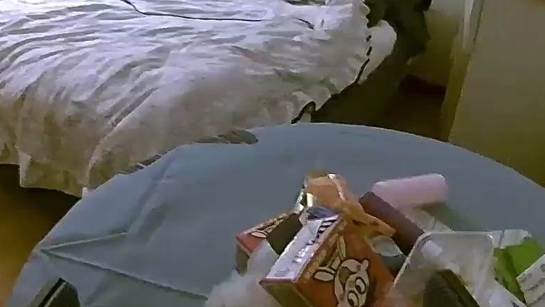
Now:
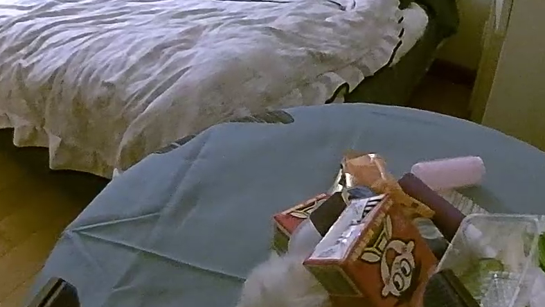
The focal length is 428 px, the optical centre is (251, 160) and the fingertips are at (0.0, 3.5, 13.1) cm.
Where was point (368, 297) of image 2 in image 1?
out of view
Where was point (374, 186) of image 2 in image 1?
[333, 205]
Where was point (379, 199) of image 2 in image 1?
[334, 219]
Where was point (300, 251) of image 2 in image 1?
[258, 270]
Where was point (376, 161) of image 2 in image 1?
[335, 181]
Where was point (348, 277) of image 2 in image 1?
[303, 295]
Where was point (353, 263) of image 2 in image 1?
[306, 282]
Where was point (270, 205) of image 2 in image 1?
[233, 224]
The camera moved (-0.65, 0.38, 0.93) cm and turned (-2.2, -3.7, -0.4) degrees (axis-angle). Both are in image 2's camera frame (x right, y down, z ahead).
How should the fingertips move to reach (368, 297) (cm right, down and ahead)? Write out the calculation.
In image 1: out of view, so can't triangulate
Depth by eye ≈ 18.0 cm
Right of the camera ≈ 5.2 cm
Down from the camera ≈ 6.1 cm
From the fingertips = (right, down, depth) - fingertips = (5.2, 6.1, 18.0) - (0.0, 3.5, 13.1) = (5.2, 2.6, 4.9) cm
If I closed now, would that point be between the fingertips? no
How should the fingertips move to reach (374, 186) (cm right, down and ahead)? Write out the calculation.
In image 1: (333, 205)
Lens distortion: small
Without the rotation = (333, 205) rotated by (2.2, 3.7, 0.4) degrees = (361, 190)
Parallax in x = 361 - 374 = -13 px
Pixels from centre = 361 - 251 = 110 px
Depth = (focal length × move right - pixels from centre × move ahead) / parallax = (428 × (-0.65) - 110 × 0.93) / (-13) = (-278.2 - 102.3) / (-13) = -380.5 / (-13) = 29.3 cm
Right of the camera ≈ 8.6 cm
Down from the camera ≈ 1.8 cm
From the fingertips = (right, down, depth) - fingertips = (8.6, 1.8, 29.3) - (0.0, 3.5, 13.1) = (8.6, -1.7, 16.2) cm
If I closed now, would that point be between the fingertips? no
